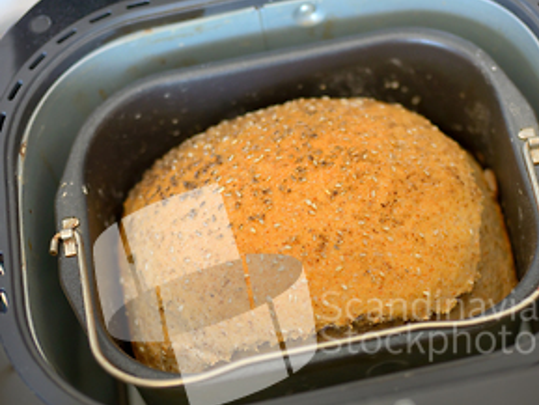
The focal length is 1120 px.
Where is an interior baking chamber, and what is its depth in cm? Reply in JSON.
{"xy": [288, 34], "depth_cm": 47.3}
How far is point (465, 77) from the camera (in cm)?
45.8
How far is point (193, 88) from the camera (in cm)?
46.3
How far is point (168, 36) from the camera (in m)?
0.46
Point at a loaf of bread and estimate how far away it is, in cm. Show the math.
Position in the image: (308, 232)
Endpoints: (129, 265), (495, 198)
Size in pixels = sqrt((495 - 129)^2 + (265 - 198)^2) = 372 px
True size ≈ 14.3 cm
Distance from the camera = focal length * true size / size in pixels = 1120 * 14.3 / 372 = 43.1 cm
